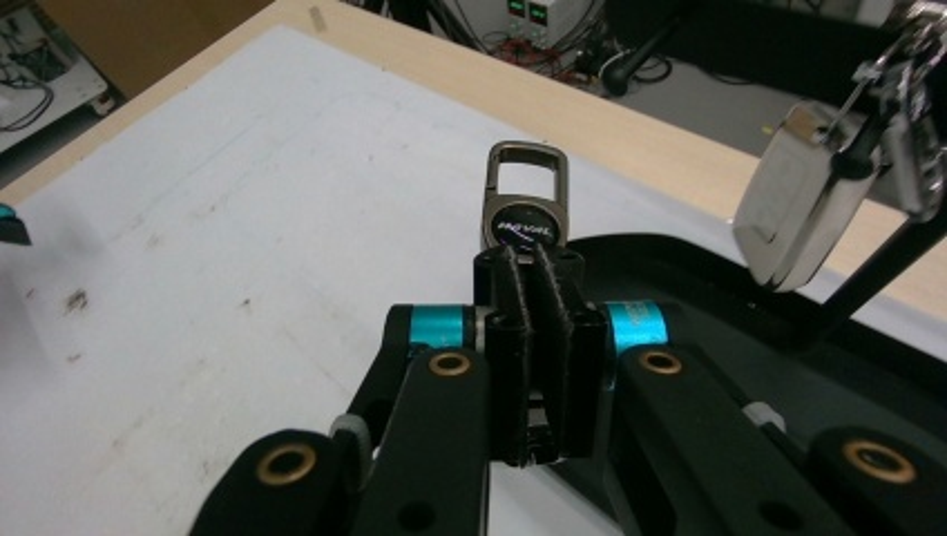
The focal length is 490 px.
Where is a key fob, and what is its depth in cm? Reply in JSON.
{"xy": [800, 202], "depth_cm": 15.4}
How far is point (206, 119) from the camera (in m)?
0.497
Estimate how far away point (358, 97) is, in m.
0.469
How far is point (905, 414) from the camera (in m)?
0.246
